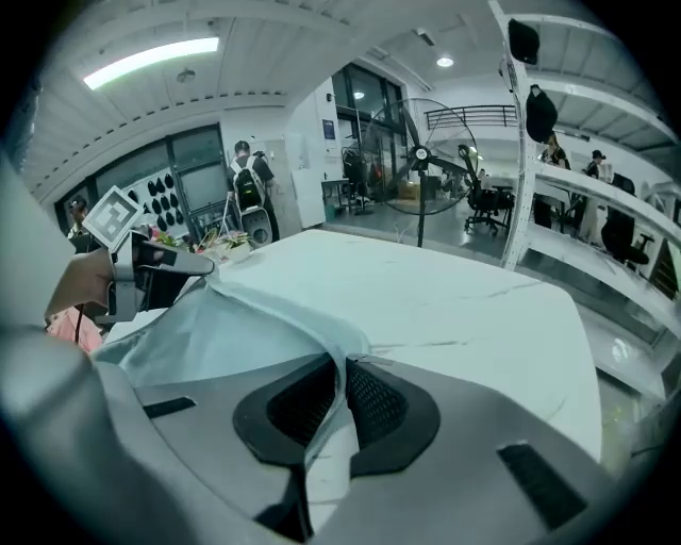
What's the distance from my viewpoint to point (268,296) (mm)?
229 mm.
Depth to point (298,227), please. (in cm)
Point (298,227) sits about 278.2 cm away.
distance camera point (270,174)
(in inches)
That's 62.1 in.
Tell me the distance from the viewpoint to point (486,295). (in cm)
Around 17.0 cm.
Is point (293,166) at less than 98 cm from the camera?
no
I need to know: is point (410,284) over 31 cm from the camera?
no
